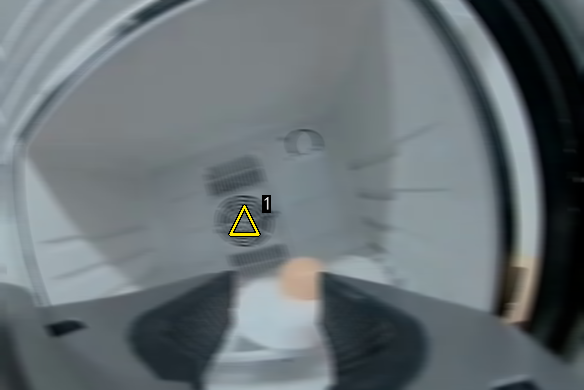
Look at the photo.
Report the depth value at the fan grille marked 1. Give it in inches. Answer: Approx. 10.8 in
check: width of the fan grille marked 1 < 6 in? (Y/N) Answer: Y
